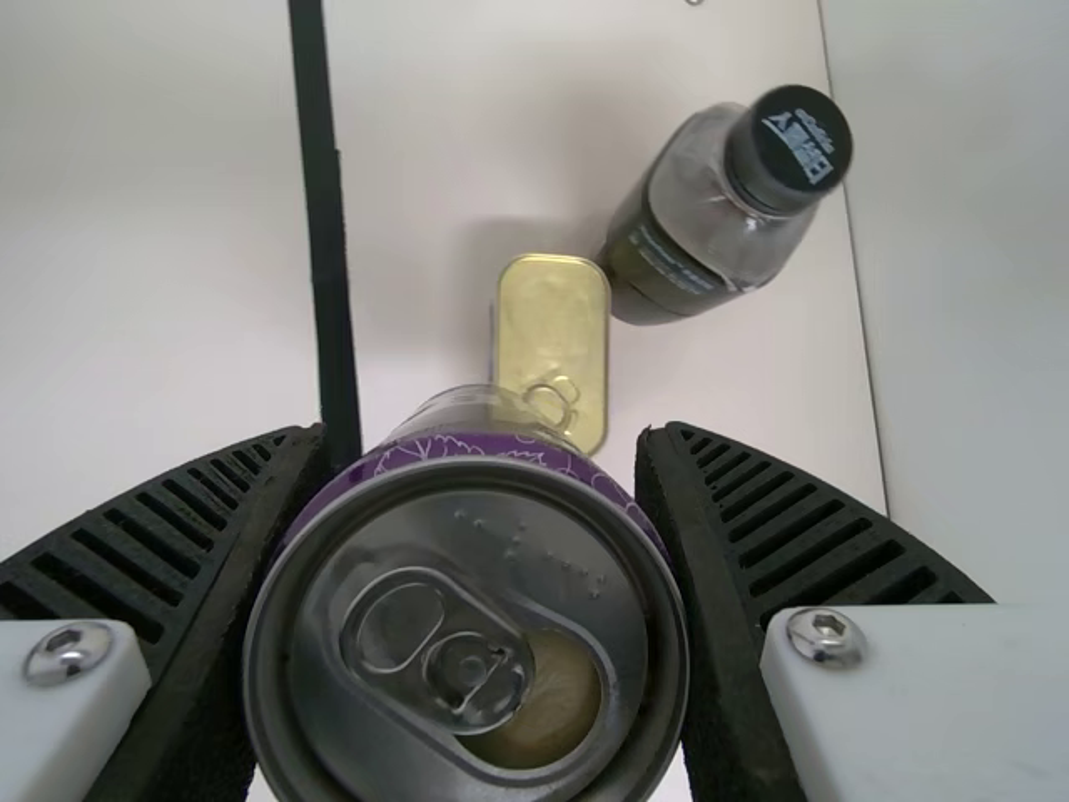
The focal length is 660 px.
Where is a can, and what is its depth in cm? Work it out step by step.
Location: (470, 630)
Edge pixels: (261, 593), (677, 593)
Size in the image = 677 - 261 = 416 px
Actual size ≈ 5.1 cm
Depth = focal length × actual size / size in the image = 660 × 5.1 / 416 = 8.1 cm
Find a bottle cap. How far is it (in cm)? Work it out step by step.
Location: (792, 142)
Edge pixels: (743, 197), (834, 106)
Size in the image = √((834 - 743)² + (197 - 106)²) = 129 px
Actual size ≈ 4.1 cm
Depth = focal length × actual size / size in the image = 660 × 4.1 / 129 = 21.0 cm
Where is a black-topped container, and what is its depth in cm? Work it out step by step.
Location: (714, 218)
Edge pixels: (658, 158), (788, 256)
Size in the image = √((788 - 658)² + (256 - 158)²) = 163 px
Actual size ≈ 6.3 cm
Depth = focal length × actual size / size in the image = 660 × 6.3 / 163 = 25.5 cm
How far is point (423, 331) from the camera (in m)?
0.352
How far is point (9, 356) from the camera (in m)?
0.315
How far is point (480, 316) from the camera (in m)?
0.358
